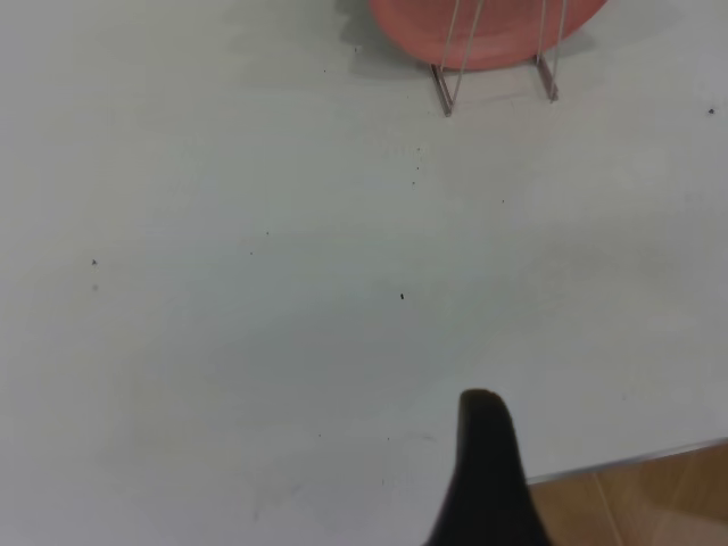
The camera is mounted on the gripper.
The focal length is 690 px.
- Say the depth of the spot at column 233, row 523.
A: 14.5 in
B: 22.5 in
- A
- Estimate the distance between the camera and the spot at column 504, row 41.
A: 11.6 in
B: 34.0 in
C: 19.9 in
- C
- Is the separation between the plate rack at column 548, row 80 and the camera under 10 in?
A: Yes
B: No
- B
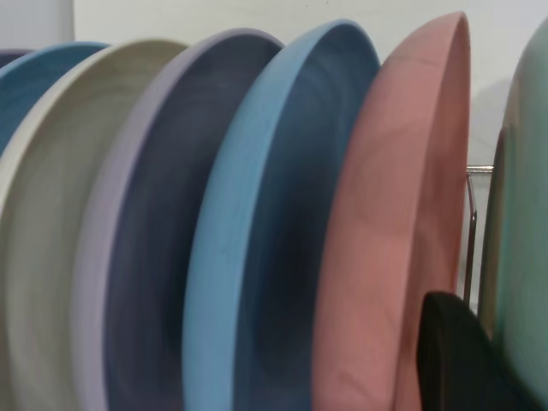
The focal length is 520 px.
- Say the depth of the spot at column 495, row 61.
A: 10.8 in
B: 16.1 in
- A
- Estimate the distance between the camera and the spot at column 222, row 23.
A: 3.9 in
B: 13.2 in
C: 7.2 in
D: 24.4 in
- B
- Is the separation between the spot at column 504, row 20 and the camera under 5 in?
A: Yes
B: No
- B
